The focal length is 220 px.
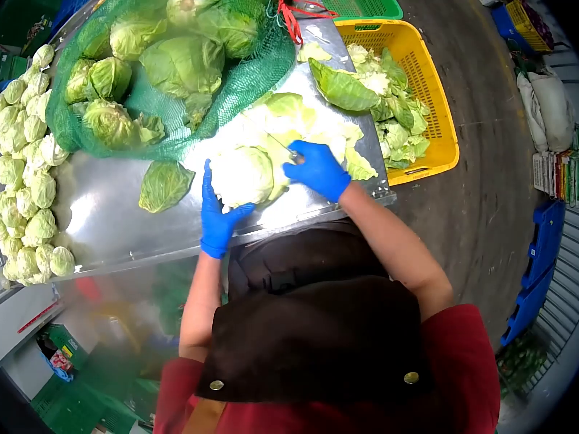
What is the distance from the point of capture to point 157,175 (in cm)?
43.1

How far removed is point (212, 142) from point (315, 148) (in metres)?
0.257

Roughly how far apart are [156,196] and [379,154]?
516 millimetres

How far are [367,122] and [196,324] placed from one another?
1.752 ft

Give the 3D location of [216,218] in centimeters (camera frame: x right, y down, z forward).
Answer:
(-12.7, 0.4, 37.4)

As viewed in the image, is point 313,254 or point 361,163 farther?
point 361,163

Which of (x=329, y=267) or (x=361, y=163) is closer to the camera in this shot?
(x=329, y=267)

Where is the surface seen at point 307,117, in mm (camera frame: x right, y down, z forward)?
(42, -211, 443)

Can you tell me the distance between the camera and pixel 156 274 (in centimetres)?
124.9

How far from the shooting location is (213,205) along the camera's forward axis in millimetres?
375

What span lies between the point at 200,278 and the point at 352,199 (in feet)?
0.967

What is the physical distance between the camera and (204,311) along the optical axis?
0.341 m

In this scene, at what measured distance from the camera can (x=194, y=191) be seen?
1.613 ft

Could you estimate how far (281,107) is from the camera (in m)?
0.430

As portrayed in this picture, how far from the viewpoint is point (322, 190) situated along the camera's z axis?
347 millimetres

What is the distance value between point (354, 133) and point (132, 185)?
0.566 meters

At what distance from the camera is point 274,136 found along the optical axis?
0.441 meters

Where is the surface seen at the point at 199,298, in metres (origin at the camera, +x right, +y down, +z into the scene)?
(-0.156, 0.146, 0.351)

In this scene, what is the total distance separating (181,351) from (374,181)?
1.747 ft

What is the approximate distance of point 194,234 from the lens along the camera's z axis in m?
0.513

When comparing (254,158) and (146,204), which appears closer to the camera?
(254,158)
